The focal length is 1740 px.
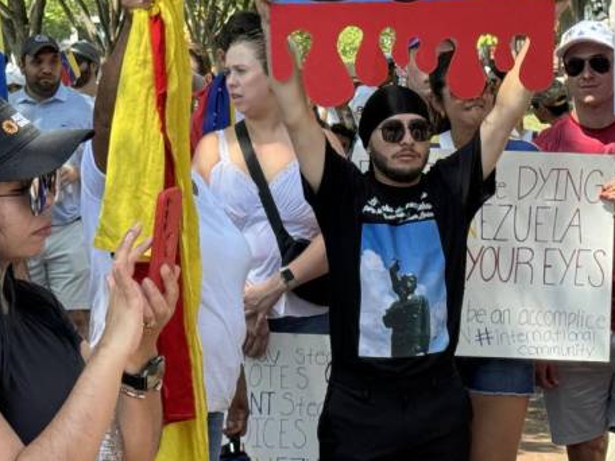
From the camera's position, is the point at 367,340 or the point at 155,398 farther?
the point at 367,340

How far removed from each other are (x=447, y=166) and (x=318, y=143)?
507 millimetres

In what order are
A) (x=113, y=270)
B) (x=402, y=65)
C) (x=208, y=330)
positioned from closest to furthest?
(x=113, y=270), (x=208, y=330), (x=402, y=65)

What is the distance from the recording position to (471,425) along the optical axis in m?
6.43

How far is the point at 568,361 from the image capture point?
6.87 meters

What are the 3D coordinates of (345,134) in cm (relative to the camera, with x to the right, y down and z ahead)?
(21, -53, 960)

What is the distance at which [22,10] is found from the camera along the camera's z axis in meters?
27.6

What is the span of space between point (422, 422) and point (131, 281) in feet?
8.58

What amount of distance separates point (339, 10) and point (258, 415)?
1.91 metres

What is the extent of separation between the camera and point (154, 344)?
11.8ft

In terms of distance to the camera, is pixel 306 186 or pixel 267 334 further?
pixel 267 334

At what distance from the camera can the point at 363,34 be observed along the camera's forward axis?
6326 millimetres

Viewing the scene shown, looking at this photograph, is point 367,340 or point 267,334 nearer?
point 367,340

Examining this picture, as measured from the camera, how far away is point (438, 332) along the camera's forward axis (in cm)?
591

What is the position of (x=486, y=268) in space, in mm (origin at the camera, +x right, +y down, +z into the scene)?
(731, 157, 7092)

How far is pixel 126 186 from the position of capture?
163 inches

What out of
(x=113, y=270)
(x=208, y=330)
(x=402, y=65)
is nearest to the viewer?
(x=113, y=270)

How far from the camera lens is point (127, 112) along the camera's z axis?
4201 millimetres

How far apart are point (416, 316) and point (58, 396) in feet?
8.41

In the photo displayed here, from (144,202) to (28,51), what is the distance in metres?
7.42

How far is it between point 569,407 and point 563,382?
108mm

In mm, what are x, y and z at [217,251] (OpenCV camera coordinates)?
(-296, 69, 5786)

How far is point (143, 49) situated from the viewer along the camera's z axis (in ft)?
14.0
